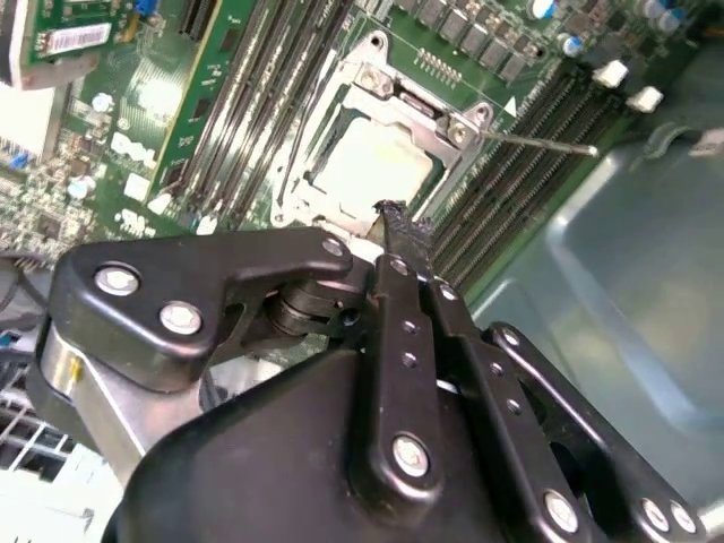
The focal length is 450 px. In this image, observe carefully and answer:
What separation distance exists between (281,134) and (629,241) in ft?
0.513

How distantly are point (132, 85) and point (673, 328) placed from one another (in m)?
0.232

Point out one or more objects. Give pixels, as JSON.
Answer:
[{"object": "thin wire lever", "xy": [543, 141]}]

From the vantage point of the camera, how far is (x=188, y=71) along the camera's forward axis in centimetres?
19.2

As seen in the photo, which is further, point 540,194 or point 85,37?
point 540,194

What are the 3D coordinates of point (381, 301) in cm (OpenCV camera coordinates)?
(0.5, 0.7, 10.0)

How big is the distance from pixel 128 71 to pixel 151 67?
0.011 metres

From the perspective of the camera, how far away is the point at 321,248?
0.372 feet

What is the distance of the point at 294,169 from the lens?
0.212 meters

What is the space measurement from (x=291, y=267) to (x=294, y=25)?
0.420ft

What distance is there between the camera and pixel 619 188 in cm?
20.2

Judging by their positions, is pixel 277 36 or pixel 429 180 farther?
pixel 429 180

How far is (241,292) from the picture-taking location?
90 mm

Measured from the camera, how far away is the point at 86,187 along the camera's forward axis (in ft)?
0.708

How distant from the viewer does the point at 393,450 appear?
62 millimetres

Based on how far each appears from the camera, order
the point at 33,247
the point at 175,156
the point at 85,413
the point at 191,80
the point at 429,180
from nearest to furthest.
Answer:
the point at 85,413 → the point at 191,80 → the point at 175,156 → the point at 429,180 → the point at 33,247

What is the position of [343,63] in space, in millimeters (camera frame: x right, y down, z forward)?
(-7, -87, 189)

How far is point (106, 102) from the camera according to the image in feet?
0.647
